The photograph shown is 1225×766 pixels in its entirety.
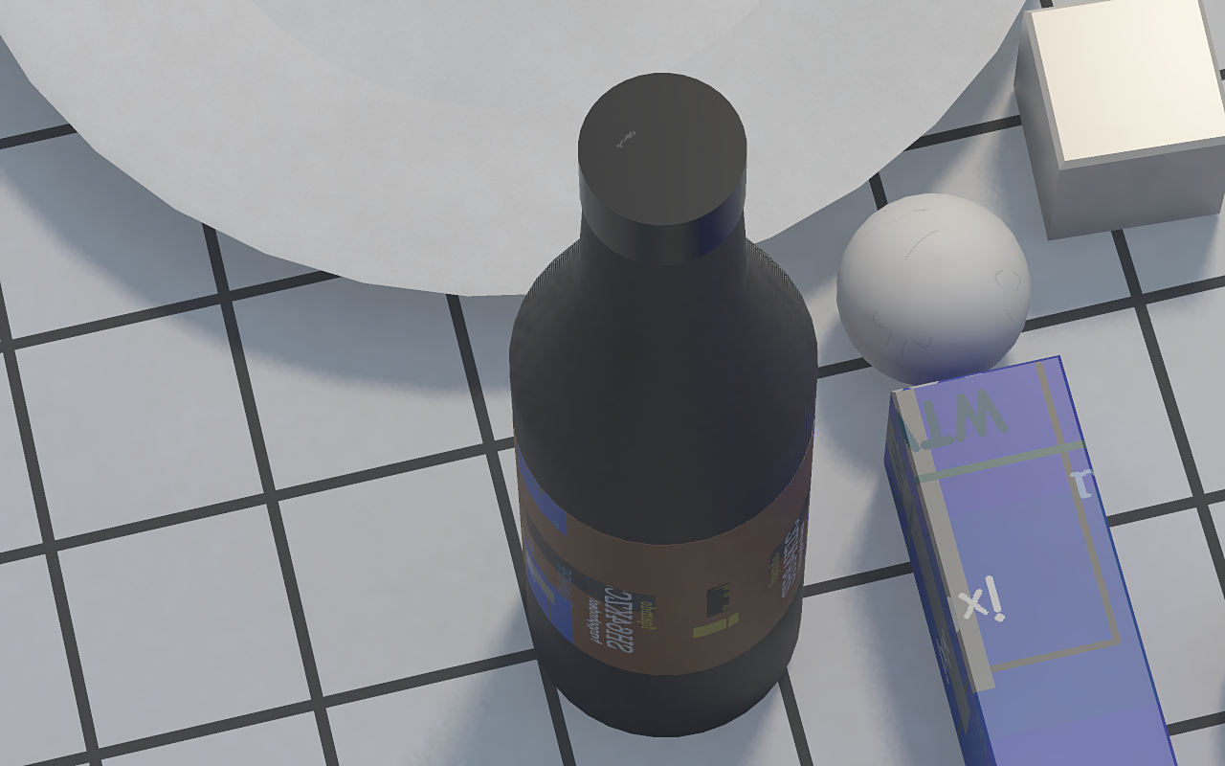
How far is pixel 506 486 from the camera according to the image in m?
1.108

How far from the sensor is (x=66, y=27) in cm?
113.3

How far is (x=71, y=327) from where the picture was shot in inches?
44.27

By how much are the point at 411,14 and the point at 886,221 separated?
131 millimetres

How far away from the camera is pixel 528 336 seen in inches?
37.76

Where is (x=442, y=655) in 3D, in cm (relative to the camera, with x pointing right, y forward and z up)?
(-3.7, 109.3, -5.9)

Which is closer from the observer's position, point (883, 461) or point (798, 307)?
point (798, 307)

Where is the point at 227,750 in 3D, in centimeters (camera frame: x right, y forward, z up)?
(-8.4, 108.5, -8.0)

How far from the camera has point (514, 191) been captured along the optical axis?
1.123 m

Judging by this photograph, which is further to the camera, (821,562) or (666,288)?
(821,562)

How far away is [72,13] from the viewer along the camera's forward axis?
3.726 ft

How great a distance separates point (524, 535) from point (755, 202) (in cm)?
11.8

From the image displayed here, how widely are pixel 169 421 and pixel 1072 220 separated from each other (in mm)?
207

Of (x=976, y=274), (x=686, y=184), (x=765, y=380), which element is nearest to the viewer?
(x=686, y=184)

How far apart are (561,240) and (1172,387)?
0.140m

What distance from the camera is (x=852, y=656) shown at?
42.97 inches

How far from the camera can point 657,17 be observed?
1.149 m

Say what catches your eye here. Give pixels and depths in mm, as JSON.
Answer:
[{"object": "cube", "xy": [1122, 114], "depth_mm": 1098}]
